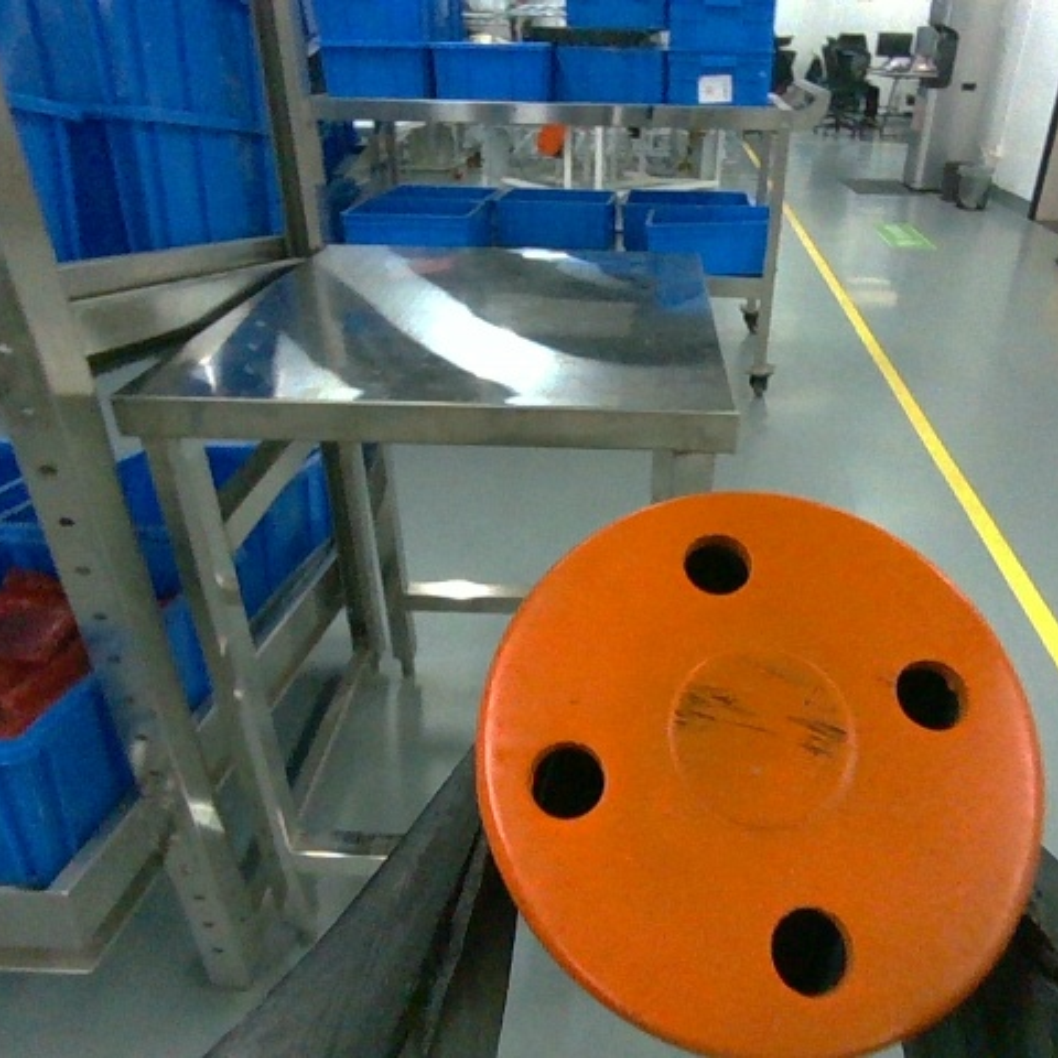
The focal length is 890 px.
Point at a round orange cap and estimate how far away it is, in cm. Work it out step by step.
Location: (759, 761)
Edges: (479, 775), (1041, 775)
Apparent size = 1041 - 479 = 562 px
Actual size: about 4.4 cm
Distance from the camera = focal length * actual size / apparent size = 890 * 4.4 / 562 = 7.0 cm
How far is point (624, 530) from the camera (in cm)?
7.4
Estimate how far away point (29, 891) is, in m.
0.818
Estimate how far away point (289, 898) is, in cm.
112.4
